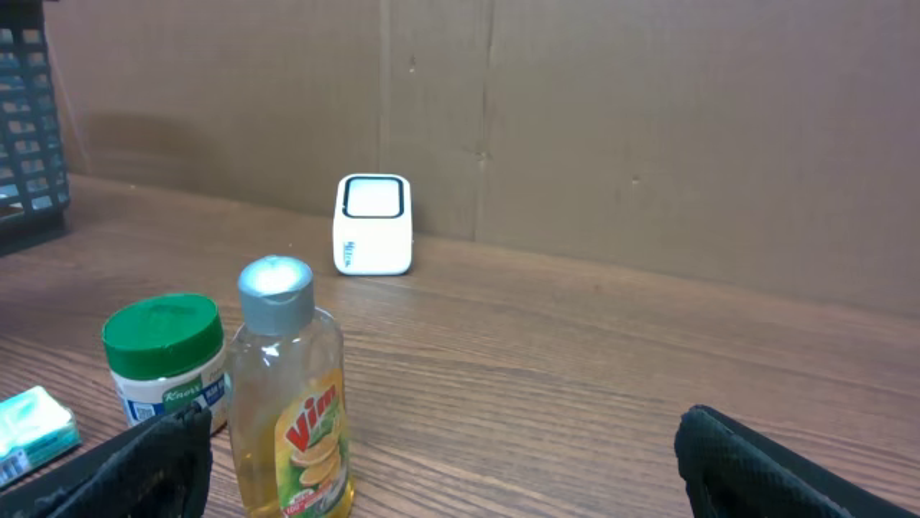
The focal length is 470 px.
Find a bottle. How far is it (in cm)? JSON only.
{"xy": [289, 423], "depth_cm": 21.8}
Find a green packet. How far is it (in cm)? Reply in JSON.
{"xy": [39, 433], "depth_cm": 28.7}
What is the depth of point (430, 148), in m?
0.63
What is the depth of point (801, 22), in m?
0.46
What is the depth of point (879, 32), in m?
0.45
